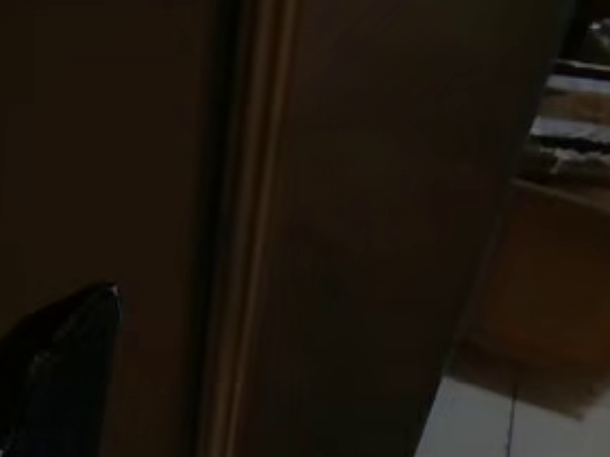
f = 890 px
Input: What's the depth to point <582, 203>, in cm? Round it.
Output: 99
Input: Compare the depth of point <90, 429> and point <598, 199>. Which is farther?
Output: point <598, 199>
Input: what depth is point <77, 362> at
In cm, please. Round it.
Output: 10
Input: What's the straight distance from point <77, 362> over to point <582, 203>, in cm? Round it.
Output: 95
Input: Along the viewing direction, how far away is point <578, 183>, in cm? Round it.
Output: 101
